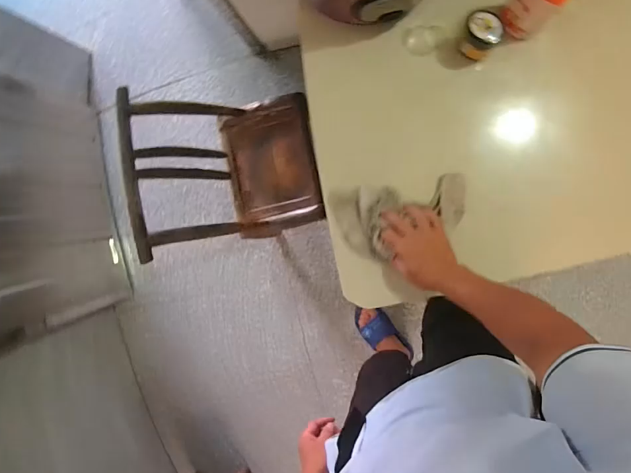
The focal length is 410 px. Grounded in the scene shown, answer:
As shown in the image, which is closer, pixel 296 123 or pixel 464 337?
pixel 464 337

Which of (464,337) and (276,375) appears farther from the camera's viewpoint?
(276,375)

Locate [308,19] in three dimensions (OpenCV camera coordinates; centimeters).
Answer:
(-3.4, -39.6, 67.5)

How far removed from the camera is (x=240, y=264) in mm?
1325

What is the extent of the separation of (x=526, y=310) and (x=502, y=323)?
38 millimetres

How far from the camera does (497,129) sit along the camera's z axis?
670mm

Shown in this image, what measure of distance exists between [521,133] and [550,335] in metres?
0.428

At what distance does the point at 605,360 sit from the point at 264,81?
4.010ft

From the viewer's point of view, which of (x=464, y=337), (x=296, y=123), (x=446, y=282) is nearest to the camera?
(x=446, y=282)

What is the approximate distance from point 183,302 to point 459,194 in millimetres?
1046

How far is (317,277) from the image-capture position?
128.9 cm

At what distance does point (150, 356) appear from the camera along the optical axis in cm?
136.4

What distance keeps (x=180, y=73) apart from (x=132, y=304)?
810 millimetres

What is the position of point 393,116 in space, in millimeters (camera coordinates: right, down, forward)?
(129, -208, 675)

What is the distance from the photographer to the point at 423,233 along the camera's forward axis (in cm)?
63.2

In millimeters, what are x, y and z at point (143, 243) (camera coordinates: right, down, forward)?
(-356, 14, 779)

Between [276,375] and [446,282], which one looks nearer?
[446,282]

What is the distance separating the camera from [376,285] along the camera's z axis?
2.308 ft

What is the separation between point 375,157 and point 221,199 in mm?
743

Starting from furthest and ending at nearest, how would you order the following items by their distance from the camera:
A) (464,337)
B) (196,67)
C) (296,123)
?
(196,67)
(296,123)
(464,337)

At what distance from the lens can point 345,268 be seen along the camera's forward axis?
0.707 meters

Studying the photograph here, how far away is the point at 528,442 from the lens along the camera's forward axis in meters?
0.239

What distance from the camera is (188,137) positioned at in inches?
51.34
